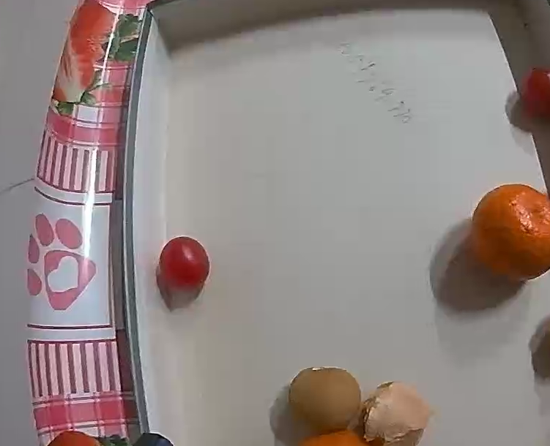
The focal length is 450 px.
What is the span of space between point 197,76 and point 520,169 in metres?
0.175

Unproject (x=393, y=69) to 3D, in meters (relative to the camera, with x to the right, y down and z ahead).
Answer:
(0.057, -0.081, 0.218)

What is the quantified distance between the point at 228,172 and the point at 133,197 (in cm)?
4.9

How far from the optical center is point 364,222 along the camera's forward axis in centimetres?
19.9

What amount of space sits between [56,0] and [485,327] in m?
0.399

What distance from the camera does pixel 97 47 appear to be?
24.8 centimetres

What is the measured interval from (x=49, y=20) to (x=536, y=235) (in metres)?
0.374

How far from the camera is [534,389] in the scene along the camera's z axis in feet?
0.532

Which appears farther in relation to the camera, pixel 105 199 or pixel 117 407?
pixel 105 199

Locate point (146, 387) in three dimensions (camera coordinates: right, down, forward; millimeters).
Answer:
(-54, 64, 171)

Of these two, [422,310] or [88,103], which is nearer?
[422,310]

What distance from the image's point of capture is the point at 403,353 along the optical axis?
0.588ft

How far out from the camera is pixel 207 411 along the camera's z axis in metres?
0.190

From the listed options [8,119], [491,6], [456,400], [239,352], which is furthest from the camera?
[8,119]

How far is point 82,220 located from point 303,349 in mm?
129

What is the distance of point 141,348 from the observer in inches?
6.93

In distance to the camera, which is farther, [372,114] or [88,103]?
[88,103]

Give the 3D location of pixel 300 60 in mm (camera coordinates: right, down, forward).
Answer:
(11, -87, 231)

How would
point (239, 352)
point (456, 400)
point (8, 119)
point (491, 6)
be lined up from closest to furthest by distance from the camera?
point (456, 400), point (239, 352), point (491, 6), point (8, 119)

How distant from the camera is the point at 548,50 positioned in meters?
0.196

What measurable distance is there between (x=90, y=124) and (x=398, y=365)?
202mm

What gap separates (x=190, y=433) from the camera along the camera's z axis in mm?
189

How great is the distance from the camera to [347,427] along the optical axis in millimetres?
159
